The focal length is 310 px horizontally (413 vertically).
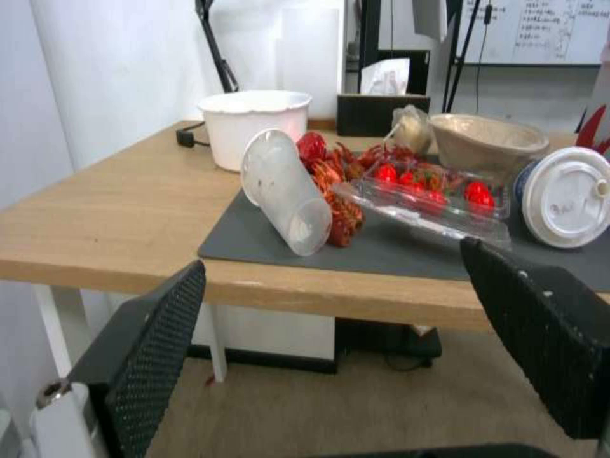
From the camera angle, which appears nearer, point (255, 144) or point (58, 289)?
point (255, 144)

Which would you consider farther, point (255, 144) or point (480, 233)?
point (255, 144)

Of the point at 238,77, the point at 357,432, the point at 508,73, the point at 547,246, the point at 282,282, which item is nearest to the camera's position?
the point at 282,282

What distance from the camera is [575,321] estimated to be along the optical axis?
0.238 feet

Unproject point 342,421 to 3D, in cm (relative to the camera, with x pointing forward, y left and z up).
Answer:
(103.2, -12.1, -47.0)

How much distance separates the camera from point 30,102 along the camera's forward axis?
0.811 metres

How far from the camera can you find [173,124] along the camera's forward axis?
33.87 inches

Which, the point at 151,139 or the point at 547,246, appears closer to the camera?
the point at 547,246

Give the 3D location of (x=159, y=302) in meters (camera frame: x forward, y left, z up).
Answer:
(0.086, 0.042, -0.014)

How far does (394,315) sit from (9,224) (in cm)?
49.9

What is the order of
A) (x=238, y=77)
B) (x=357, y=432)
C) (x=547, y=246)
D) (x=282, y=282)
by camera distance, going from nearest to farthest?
(x=282, y=282) → (x=547, y=246) → (x=238, y=77) → (x=357, y=432)

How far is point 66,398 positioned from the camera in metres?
0.062

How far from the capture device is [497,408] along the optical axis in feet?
3.519

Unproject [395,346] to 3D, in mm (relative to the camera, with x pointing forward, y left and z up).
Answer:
(1184, -341, -323)

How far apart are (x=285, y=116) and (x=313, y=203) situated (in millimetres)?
237

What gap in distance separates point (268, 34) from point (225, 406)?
90.2cm

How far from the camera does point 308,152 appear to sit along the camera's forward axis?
0.524m

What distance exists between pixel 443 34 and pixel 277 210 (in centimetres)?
113.0

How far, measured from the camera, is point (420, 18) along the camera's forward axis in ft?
4.452

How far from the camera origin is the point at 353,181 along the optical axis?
435mm

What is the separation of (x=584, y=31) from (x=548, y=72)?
38.6cm

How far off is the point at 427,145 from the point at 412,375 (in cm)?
78.9

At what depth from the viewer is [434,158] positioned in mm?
621
